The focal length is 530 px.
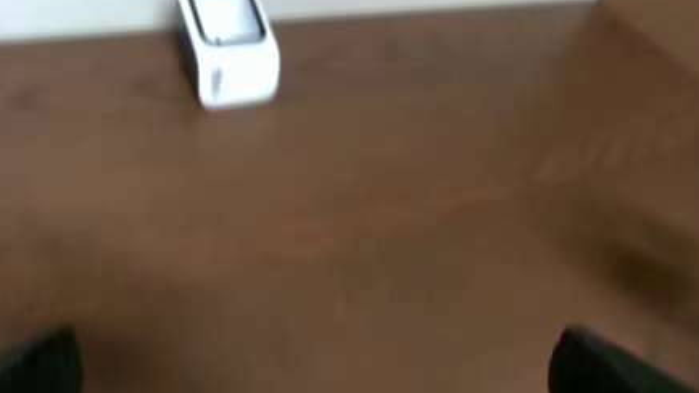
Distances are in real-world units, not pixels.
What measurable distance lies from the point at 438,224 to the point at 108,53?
0.397 meters

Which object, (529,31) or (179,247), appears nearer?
(179,247)

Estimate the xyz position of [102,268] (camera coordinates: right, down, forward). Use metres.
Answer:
(-0.189, 0.055, 0.389)

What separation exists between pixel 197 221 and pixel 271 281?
83mm

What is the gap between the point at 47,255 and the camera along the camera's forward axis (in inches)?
15.08

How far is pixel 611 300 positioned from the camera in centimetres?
50.5

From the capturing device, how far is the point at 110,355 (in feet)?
1.148

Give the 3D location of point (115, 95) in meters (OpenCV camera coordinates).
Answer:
(-0.238, -0.102, 0.509)

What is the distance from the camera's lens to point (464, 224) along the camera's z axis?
51.9 centimetres

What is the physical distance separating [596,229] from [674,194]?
0.501 ft

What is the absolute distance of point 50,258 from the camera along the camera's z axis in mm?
382

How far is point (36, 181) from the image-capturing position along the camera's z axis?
0.421 m

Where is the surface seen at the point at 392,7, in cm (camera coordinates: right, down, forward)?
(6.1, -27.6, 75.6)

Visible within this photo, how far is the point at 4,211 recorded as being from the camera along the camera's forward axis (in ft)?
1.297

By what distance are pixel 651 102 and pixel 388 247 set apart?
1.768ft

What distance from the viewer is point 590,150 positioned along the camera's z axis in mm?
660

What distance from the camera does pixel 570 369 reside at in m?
0.092

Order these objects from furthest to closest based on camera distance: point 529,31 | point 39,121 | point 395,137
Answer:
1. point 529,31
2. point 395,137
3. point 39,121

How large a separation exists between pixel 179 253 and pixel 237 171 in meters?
0.105

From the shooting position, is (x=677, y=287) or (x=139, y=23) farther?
(x=139, y=23)

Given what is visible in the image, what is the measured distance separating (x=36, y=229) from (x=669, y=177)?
691mm

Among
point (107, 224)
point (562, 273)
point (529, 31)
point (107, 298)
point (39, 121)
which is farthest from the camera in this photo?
point (529, 31)

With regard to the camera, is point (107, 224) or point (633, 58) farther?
point (633, 58)
